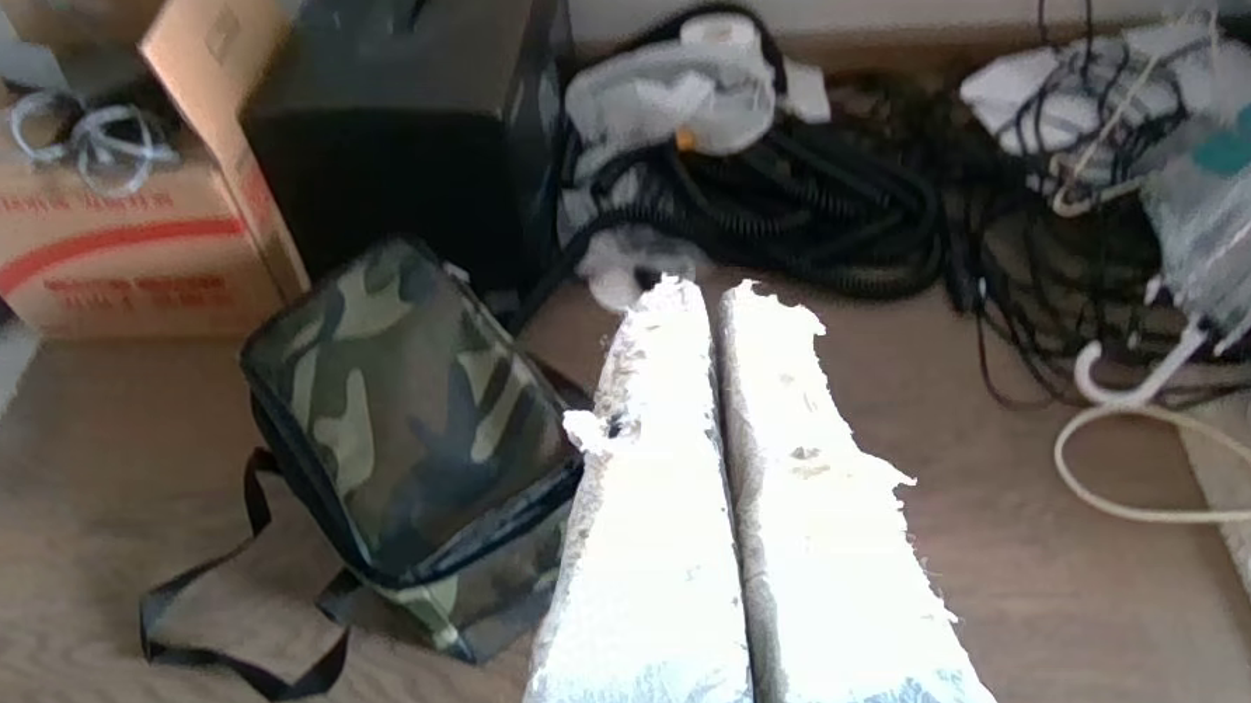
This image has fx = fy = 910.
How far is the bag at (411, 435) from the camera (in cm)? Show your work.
Actual size ≈ 34.9 cm
Opposite edges: (308, 695), (469, 290)
Apparent size = √((469 − 308)² + (695 − 290)²) = 436 px
Distance = focal length × actual size / apparent size = 910 × 34.9 / 436 = 72.8 cm
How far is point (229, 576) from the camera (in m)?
0.822
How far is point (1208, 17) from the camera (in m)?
1.104
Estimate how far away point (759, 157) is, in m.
1.029
